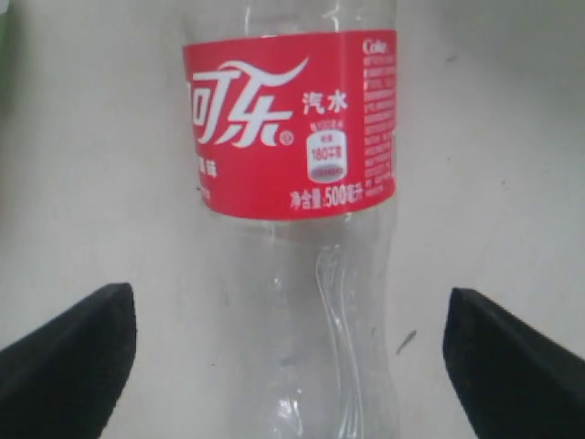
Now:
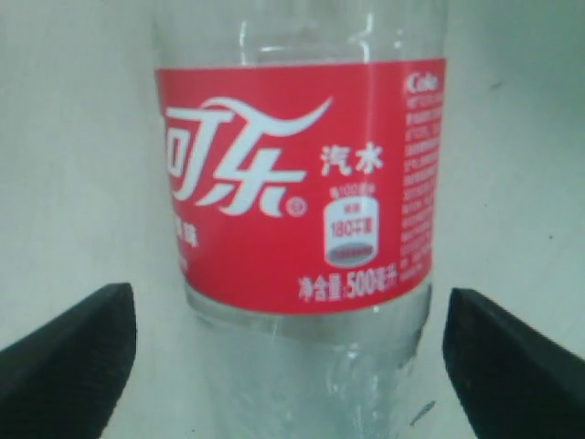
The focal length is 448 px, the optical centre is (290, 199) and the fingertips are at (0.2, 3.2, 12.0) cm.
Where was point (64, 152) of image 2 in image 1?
[107, 122]
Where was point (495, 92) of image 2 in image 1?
[450, 65]
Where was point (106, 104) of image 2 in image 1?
[141, 80]
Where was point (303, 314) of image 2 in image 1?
[294, 220]
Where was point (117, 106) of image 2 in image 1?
[150, 81]
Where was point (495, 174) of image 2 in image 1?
[454, 133]
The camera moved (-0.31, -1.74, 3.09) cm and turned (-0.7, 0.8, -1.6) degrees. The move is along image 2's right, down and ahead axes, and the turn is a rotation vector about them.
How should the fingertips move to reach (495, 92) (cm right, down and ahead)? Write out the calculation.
Match in image 1: (450, 65)
Lens distortion: small
Without the rotation = (450, 65) rotated by (0.7, -0.8, 1.6) degrees = (447, 64)
Parallax in x = 447 - 495 = -48 px
Pixels from centre = 447 - 290 = 157 px
Depth = (focal length * move right - pixels from centre * move ahead) / parallax = (448 * (-0.31) - 157 * 3.09) / (-48) = (-138.88 - 485.13) / (-48) = -624.01 / (-48) = 13.0 cm
Right of the camera = (x - centre x) * depth / focal length = (495 - 290) * 13.0 / 448 = 5.9 cm
Down from the camera = (y - centre y) * depth / focal length = (92 - 199) * 13.0 / 448 = -3.1 cm
From the fingertips = (right, down, depth) - fingertips = (5.9, -3.1, 13.0) - (0.2, 3.2, 12.0) = (5.7, -6.3, 1.0) cm
Is that point where the fingertips would close? no
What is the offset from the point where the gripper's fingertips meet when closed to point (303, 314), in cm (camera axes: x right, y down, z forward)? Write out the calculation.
Match in image 1: (294, 220)
Lens distortion: small
Without the rotation = (294, 220) rotated by (0.7, -0.8, 1.6) degrees = (287, 215)
Parallax in y = 215 - 314 = -99 px
Pixels from centre = 215 - 199 = 16 px
Depth = (focal length * move down - pixels from centre * move ahead) / parallax = (448 * (-1.74) - 16 * 3.09) / (-99) = (-779.52 - 49.44) / (-99) = -828.96 / (-99) = 8.4 cm
Right of the camera = (x - centre x) * depth / focal length = (303 - 290) * 8.4 / 448 = 0.2 cm
Down from the camera = (y - centre y) * depth / focal length = (314 - 199) * 8.4 / 448 = 2.2 cm
From the fingertips = (right, down, depth) - fingertips = (0.2, 2.2, 8.4) - (0.2, 3.2, 12.0) = (0.0, -1.0, -3.6) cm
Is that point where the fingertips would close? no
